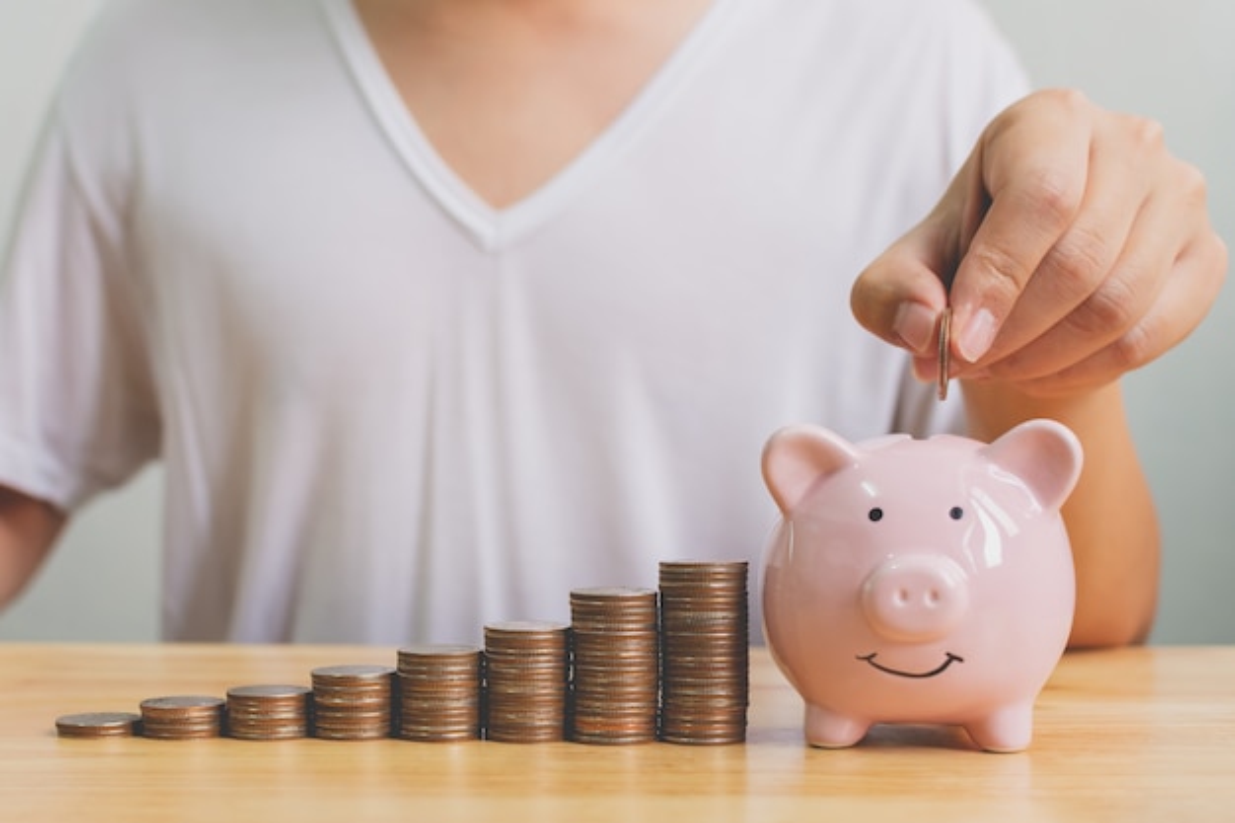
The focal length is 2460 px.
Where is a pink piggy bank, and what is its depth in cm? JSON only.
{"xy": [918, 579], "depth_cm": 64.2}
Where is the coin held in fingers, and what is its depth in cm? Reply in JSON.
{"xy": [945, 350], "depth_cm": 67.9}
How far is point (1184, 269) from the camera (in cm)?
75.9
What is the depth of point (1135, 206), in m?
0.727
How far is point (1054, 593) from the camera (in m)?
0.662
